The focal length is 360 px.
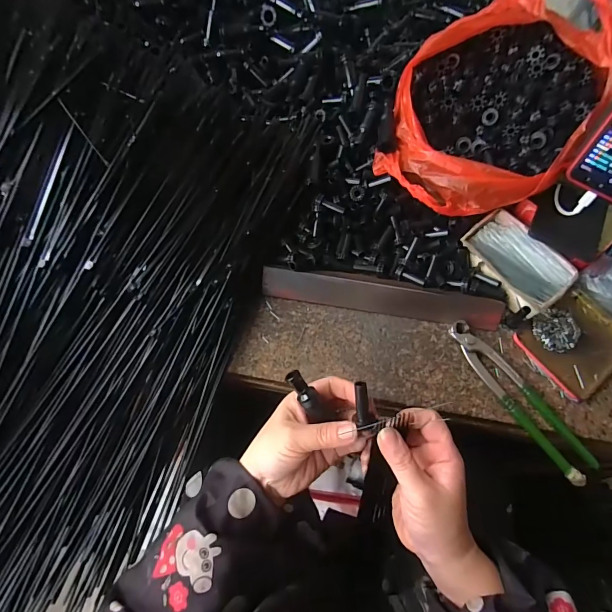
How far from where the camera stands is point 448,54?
45.8 centimetres

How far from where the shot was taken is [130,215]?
15.57 inches

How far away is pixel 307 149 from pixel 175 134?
156 millimetres

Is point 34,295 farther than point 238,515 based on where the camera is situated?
Yes

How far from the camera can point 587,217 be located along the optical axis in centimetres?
40.9

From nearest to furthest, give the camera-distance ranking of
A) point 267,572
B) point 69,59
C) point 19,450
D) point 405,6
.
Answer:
point 267,572 < point 19,450 < point 69,59 < point 405,6

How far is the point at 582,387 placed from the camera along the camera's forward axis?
394mm

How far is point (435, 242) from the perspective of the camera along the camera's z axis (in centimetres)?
44.2

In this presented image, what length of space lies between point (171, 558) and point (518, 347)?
1.330 ft

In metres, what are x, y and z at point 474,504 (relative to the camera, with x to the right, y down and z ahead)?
(0.250, 0.294, 0.516)

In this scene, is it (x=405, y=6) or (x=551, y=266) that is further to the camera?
(x=405, y=6)

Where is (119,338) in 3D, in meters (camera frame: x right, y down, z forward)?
(-0.186, 0.033, 0.375)

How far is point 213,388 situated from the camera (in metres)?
0.40

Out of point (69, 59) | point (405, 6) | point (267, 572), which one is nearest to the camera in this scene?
point (267, 572)

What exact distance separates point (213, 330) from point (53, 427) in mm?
167

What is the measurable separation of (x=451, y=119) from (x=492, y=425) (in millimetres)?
373

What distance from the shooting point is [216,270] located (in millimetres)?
407

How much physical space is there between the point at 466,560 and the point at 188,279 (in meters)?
0.36

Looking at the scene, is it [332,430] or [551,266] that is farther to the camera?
[551,266]

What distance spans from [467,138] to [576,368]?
308mm

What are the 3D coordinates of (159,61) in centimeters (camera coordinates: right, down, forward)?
(-16.7, -28.1, 43.6)

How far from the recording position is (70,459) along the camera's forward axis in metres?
0.35

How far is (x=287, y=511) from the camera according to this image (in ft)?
1.52
